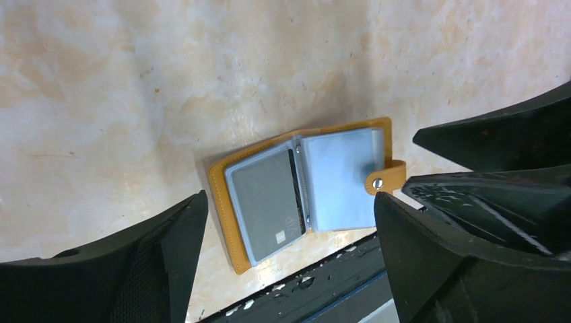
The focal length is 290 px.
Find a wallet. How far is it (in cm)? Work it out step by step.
Location: (296, 185)
Edges: (220, 218), (391, 157)
Apparent size = sqrt((391 - 220)^2 + (218 - 157)^2) = 182 px
True size ≈ 14.5 cm
Depth = focal length * true size / apparent size = 290 * 14.5 / 182 = 23.1 cm
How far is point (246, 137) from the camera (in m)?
0.218
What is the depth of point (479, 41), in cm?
34.3
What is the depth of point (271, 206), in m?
0.235
